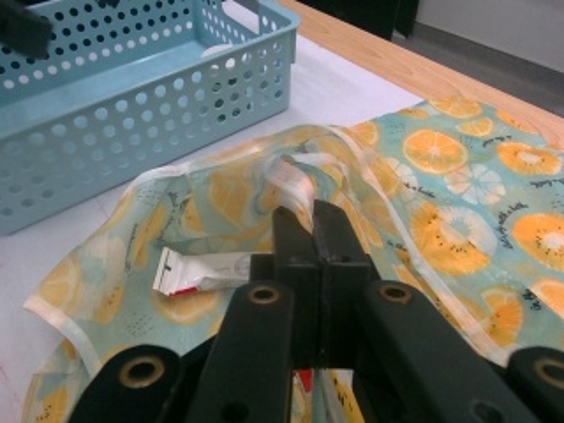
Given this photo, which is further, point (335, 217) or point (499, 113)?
point (499, 113)

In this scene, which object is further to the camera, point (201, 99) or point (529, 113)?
point (529, 113)

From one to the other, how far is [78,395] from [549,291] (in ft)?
0.925

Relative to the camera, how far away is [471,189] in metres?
0.292

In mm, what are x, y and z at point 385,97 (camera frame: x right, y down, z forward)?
(102, -112, 381)

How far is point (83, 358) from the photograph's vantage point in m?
0.200

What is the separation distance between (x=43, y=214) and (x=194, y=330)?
0.161m

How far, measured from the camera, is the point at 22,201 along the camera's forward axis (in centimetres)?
27.2

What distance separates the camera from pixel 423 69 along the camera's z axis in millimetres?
450

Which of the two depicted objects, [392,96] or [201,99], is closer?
[201,99]

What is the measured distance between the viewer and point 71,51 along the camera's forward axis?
407 mm

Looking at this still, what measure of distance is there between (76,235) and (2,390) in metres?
0.110

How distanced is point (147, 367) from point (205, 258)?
18.7 cm

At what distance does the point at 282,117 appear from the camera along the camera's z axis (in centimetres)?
36.5

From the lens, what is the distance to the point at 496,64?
1585 millimetres

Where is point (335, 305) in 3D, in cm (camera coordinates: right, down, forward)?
(1.1, 2.0, 8.3)

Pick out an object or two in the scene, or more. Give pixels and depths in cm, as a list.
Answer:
- white tube (201,270): 24.2 cm

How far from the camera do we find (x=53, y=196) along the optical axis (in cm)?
28.4
